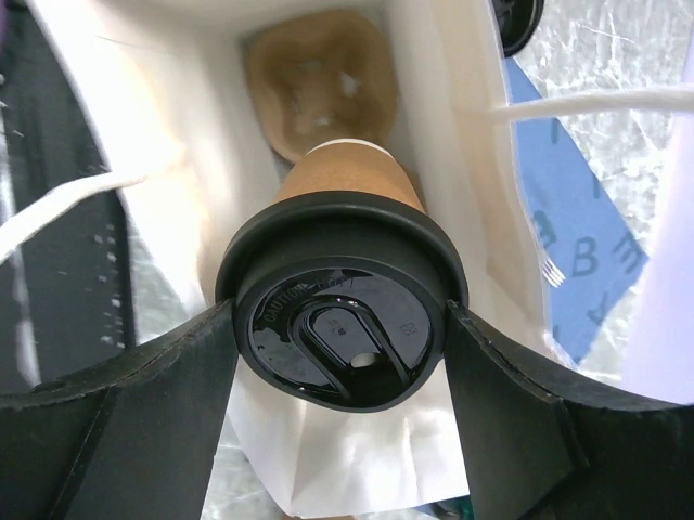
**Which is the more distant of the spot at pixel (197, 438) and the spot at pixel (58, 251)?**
Looks like the spot at pixel (58, 251).

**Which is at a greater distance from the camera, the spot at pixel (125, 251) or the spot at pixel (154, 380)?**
I'd go with the spot at pixel (125, 251).

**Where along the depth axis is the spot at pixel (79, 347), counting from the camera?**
It's 34.2 centimetres away.

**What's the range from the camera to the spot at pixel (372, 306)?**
Roughly 13.2 centimetres.

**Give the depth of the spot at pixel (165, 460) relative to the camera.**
It's roughly 9.2 centimetres from the lens.

